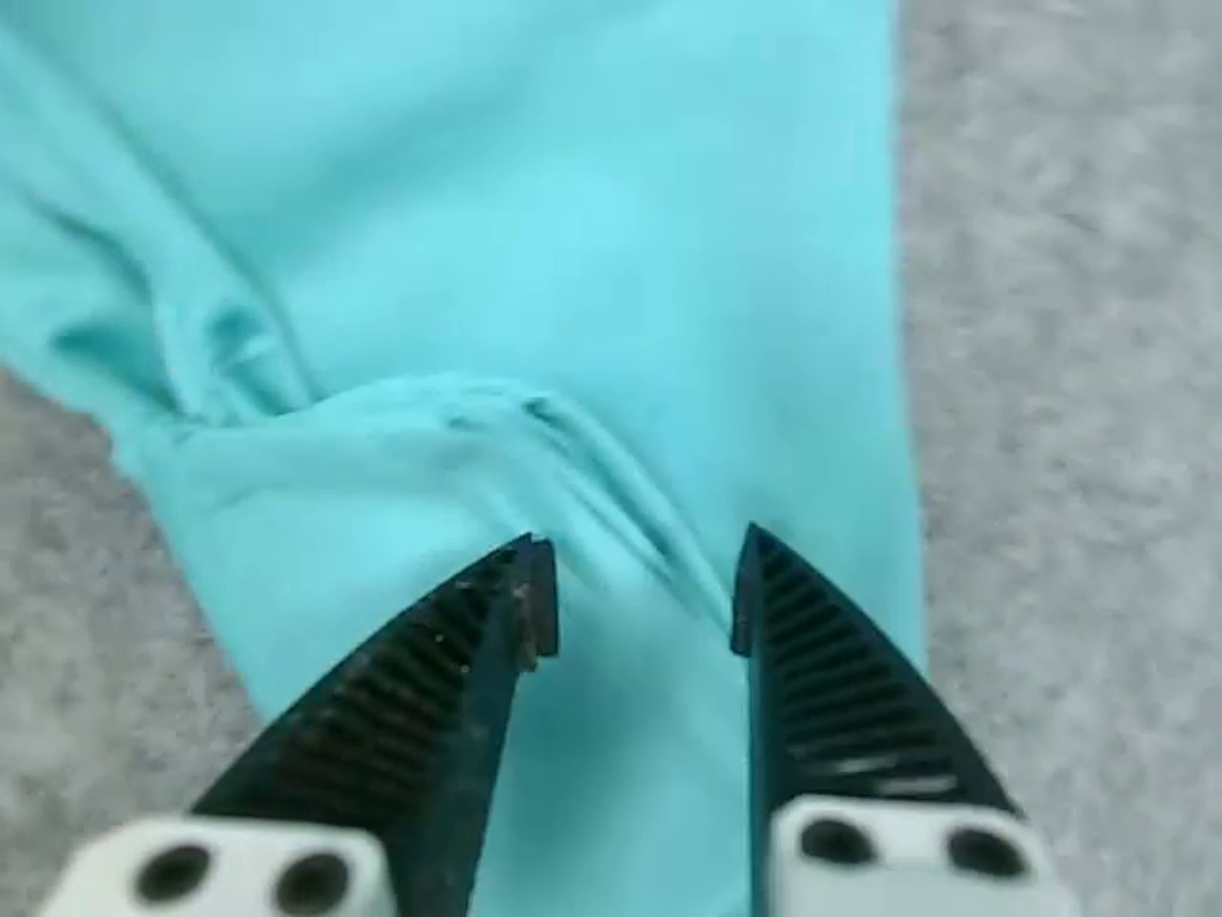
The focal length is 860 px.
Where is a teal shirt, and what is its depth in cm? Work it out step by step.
Position in the image: (571, 230)
Edge pixels: (115, 458), (911, 458)
Span in pixels = 911 - 115 = 796 px
Physical span: about 12.9 cm
Depth = focal length * physical span / span in pixels = 860 * 12.9 / 796 = 13.9 cm
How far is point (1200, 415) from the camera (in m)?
0.16
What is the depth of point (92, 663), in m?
0.16
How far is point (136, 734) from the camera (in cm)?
16.5
